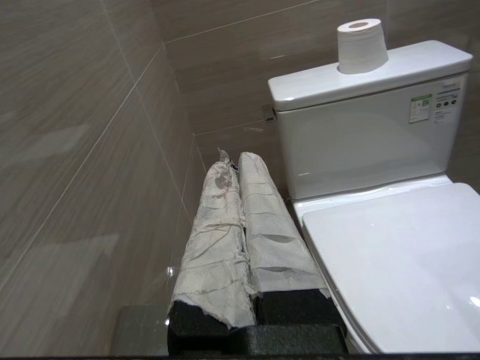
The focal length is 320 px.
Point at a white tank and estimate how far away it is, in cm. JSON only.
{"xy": [368, 124], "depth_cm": 75.2}
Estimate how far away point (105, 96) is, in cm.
48.9
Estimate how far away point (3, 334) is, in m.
0.244
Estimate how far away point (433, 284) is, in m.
0.599
